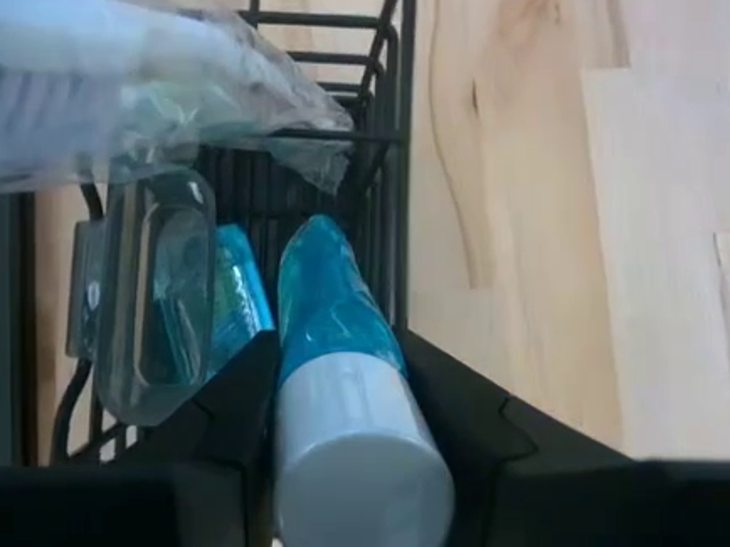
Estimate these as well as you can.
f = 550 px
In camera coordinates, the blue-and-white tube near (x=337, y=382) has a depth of 3 inches.
